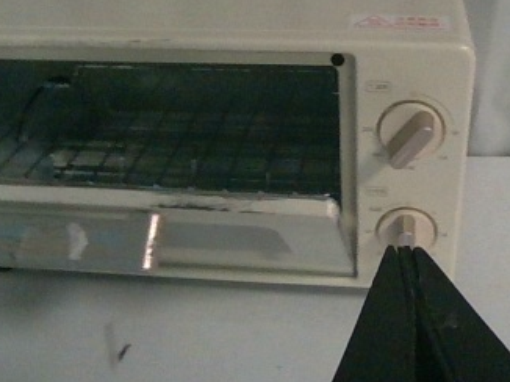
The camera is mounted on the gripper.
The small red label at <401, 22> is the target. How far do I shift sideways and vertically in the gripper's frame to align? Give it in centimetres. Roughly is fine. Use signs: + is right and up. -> 3, -6
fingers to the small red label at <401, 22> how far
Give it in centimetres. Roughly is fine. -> 26
